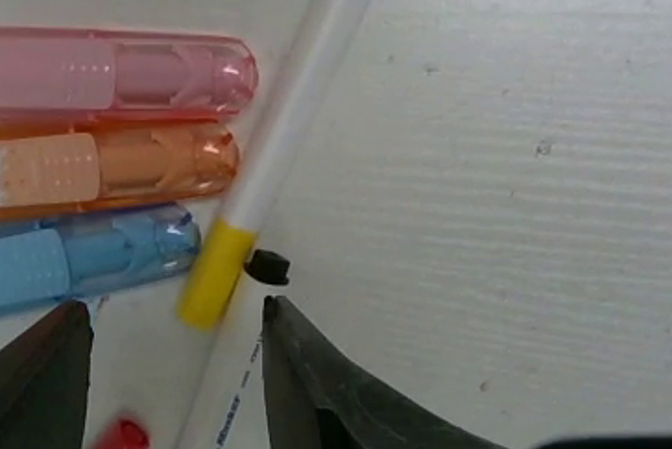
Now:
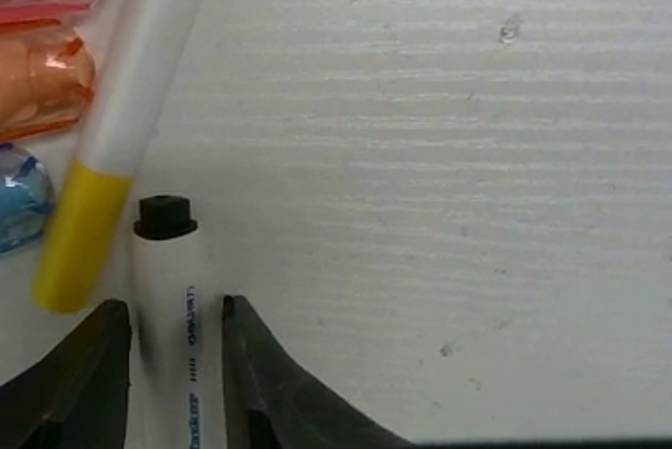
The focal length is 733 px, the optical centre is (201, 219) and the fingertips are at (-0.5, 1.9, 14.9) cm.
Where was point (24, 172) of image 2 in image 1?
[183, 223]
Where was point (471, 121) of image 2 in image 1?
[511, 212]
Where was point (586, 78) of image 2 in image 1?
[601, 187]
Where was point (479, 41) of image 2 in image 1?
[520, 155]
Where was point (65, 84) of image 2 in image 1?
[218, 164]
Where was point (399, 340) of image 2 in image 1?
[447, 375]
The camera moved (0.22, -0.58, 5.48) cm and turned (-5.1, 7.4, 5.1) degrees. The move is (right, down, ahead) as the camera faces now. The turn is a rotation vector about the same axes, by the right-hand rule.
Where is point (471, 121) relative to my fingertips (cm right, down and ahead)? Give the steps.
Match in image 1: (511, 212)
Lens distortion: small
Without the rotation = (511, 212) rotated by (5.1, -7.4, -5.1) degrees = (402, 126)
Disparity in x = 402 - 471 = -69 px
Pixels from centre = 402 - 201 = 201 px
Depth = (focal length × move right - pixels from centre × move ahead) / disparity = (733 × 0.22 - 201 × 5.48) / (-69) = (161.26 - 1101.48) / (-69) = -940.22 / (-69) = 13.6 cm
Right of the camera = (x - centre x) × depth / focal length = (471 - 201) × 13.6 / 733 = 5.0 cm
Down from the camera = (y - centre y) × depth / focal length = (121 - 219) × 13.6 / 733 = -1.8 cm
From the fingertips = (right, down, depth) - fingertips = (5.0, -1.8, 13.6) - (-0.5, 1.9, 14.9) = (5.5, -3.7, -1.3) cm
Between the fingers? no
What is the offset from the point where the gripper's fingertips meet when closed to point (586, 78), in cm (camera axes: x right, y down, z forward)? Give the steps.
Match in image 1: (601, 187)
Lens distortion: small
Without the rotation = (601, 187) rotated by (5.1, -7.4, -5.1) degrees = (482, 95)
Disparity in x = 482 - 586 = -104 px
Pixels from centre = 482 - 201 = 281 px
Depth = (focal length × move right - pixels from centre × move ahead) / disparity = (733 × 0.22 - 281 × 5.48) / (-104) = (161.26 - 1539.88) / (-104) = -1378.62 / (-104) = 13.3 cm
Right of the camera = (x - centre x) × depth / focal length = (586 - 201) × 13.3 / 733 = 7.0 cm
Down from the camera = (y - centre y) × depth / focal length = (78 - 219) × 13.3 / 733 = -2.6 cm
From the fingertips = (right, down, depth) - fingertips = (7.0, -2.6, 13.3) - (-0.5, 1.9, 14.9) = (7.5, -4.5, -1.6) cm
Between the fingers? no
